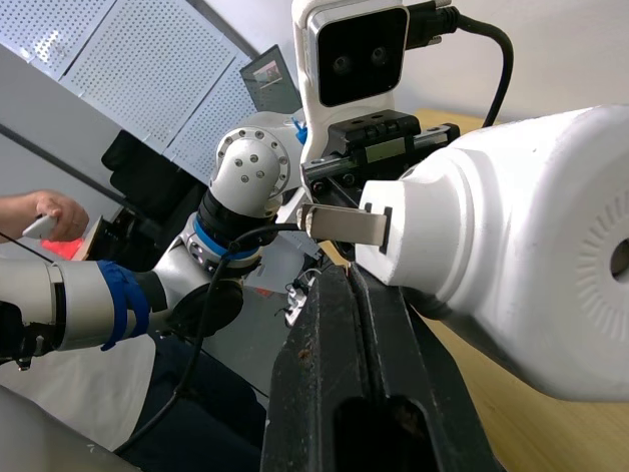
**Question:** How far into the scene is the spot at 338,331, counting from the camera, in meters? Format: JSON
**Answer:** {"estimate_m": 0.067}

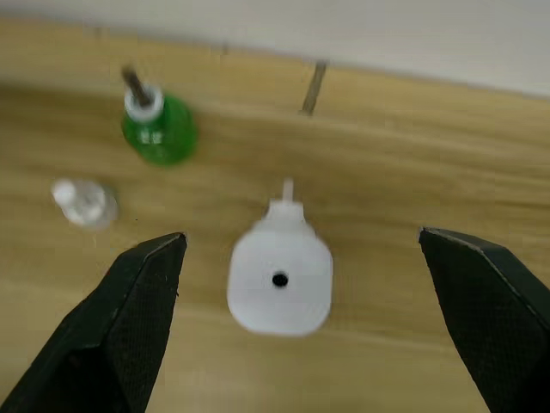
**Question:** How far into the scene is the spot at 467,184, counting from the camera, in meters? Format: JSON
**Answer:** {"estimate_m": 0.243}

